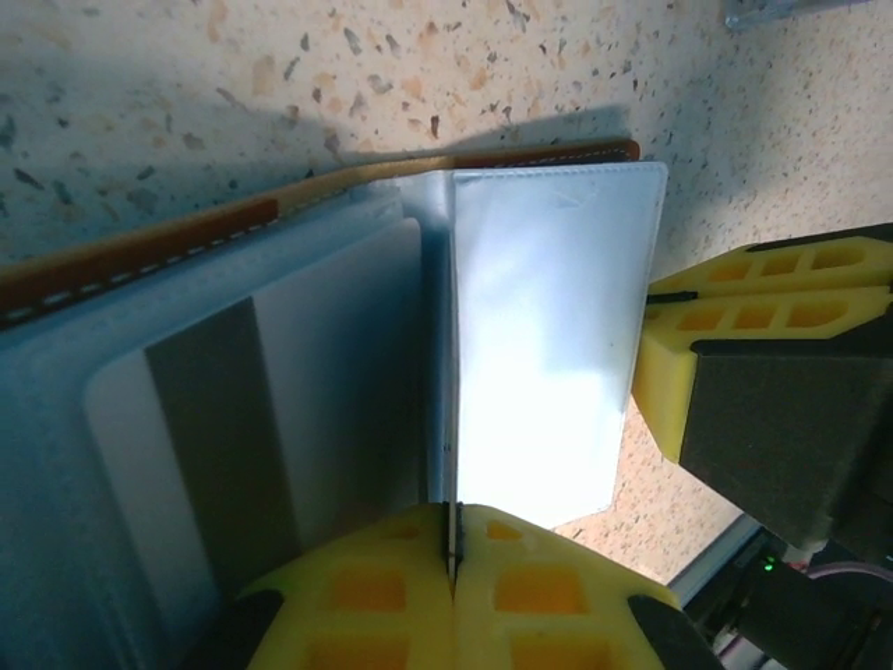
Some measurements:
What lateral direction should the gripper take to retreat from the white credit card at pixel <196, 461>?
Answer: right
Taking the card holder at pixel <551, 335> as the fixed target, in which direction, right or left, must the white credit card at pixel <196, 461> travel within the frame?
Answer: right
Would carrying the white credit card at pixel <196, 461> to the card holder at pixel <551, 335> move it farther from the camera or closer to the camera?
Answer: farther
Toward the card holder at pixel <551, 335> in the image: is the white credit card at pixel <196, 461> moved up or down?
Answer: up
